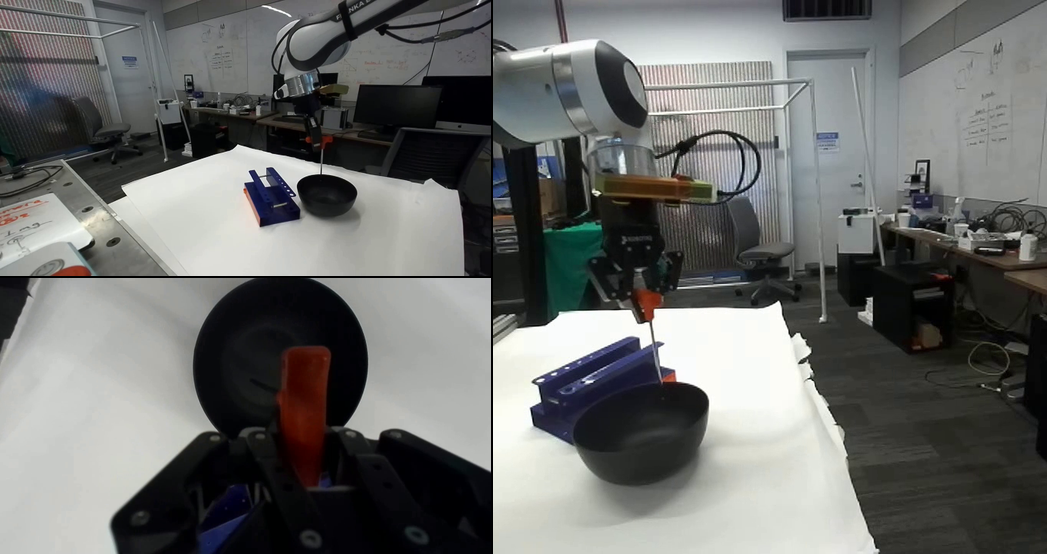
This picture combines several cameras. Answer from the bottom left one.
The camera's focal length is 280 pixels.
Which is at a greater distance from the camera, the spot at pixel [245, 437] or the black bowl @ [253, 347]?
black bowl @ [253, 347]
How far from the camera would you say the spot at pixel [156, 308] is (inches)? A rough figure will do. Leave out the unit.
14
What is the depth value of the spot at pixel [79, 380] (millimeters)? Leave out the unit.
347
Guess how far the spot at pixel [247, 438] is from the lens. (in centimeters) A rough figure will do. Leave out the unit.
13
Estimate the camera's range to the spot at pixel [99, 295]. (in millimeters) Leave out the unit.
345
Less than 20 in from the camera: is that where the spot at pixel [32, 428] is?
Yes
